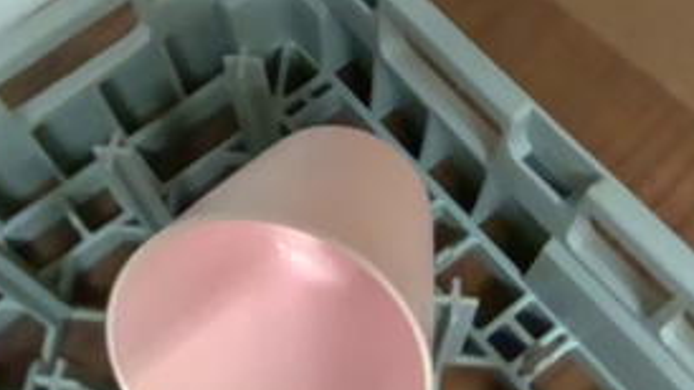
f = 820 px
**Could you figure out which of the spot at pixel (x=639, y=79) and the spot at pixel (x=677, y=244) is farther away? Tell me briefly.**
The spot at pixel (x=639, y=79), I'd say.

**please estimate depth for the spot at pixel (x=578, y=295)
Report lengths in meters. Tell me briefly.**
0.285 m, roughly.

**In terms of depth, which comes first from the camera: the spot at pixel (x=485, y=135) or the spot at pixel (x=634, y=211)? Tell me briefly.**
Should be the spot at pixel (x=634, y=211).

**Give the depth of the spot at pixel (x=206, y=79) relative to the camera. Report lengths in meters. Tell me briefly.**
Approximately 0.359 m.

